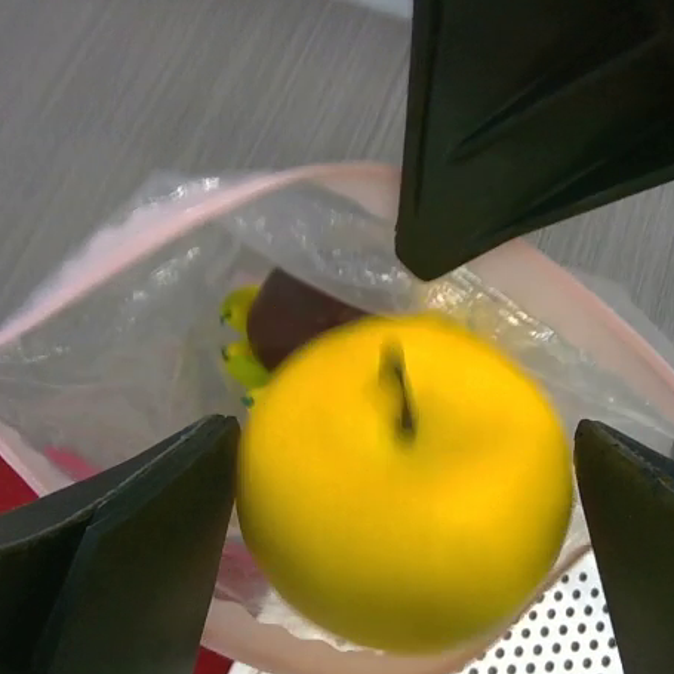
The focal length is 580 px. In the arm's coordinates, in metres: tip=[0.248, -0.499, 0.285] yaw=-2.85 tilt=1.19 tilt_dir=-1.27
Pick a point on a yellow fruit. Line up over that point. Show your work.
Yellow fruit: at (409, 539)
Where the gripper would land: (406, 429)
Error right in the picture ≈ 0.001 m
Error up in the picture ≈ -0.027 m
Picture right, in the arm's axes = (cos(yaw), sin(yaw)) = (cos(-2.85), sin(-2.85)) = (-0.958, -0.287)
Picture up, in the arm's axes = (-sin(yaw), cos(yaw)) = (0.287, -0.958)
Move = error right · picture right + error up · picture up = 0.001 · (-0.958, -0.287) + (-0.027) · (0.287, -0.958) = (-0.009, 0.026) m
Target = tip + move = (0.248, -0.499) + (-0.009, 0.026) = (0.239, -0.473) m
Length of the move = √((-0.009)² + 0.026²) = 0.028 m
Lined up before moving (within 0.02 m)? 0.028 ≥ 0.02, so no
